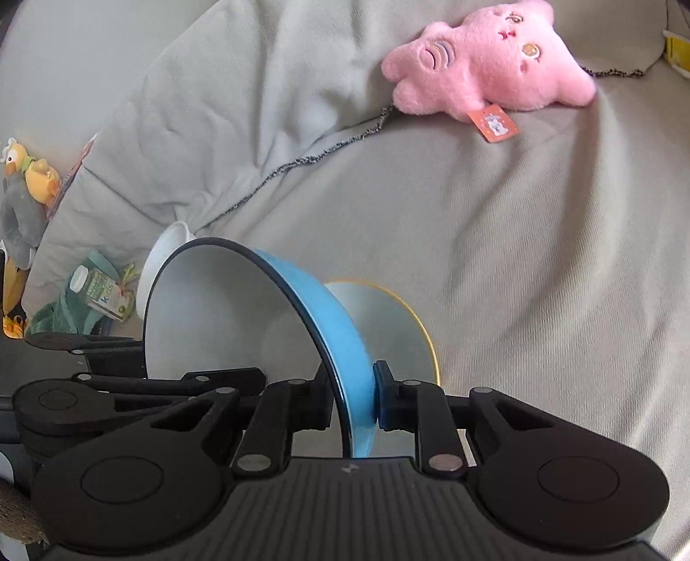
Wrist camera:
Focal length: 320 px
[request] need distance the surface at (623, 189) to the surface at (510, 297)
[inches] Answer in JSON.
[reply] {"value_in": 5.8}
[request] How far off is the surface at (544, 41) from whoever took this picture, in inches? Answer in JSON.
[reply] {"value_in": 8.8}
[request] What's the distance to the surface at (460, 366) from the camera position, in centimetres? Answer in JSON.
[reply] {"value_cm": 22.1}
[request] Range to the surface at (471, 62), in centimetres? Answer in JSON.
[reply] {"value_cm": 27.1}
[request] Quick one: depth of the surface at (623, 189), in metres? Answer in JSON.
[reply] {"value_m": 0.194}
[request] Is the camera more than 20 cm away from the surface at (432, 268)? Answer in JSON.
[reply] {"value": true}
